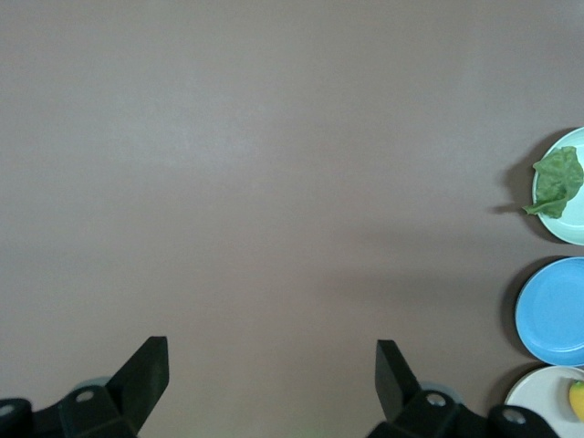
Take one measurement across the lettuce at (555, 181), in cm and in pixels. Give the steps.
Physical span ≈ 11.3 cm
Opposite edges: (548, 216), (564, 147)
Span in the image = √((564 - 548)² + (216 - 147)²) = 71 px
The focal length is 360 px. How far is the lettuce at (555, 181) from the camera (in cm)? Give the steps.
Distance = focal length · physical span / span in the image = 360 · 11.3 / 71 = 57.3 cm
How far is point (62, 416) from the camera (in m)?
0.097
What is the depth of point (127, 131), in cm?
58.7
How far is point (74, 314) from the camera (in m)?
0.632
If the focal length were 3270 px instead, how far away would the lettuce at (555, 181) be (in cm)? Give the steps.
Distance = focal length · physical span / span in the image = 3270 · 11.3 / 71 = 520.4 cm
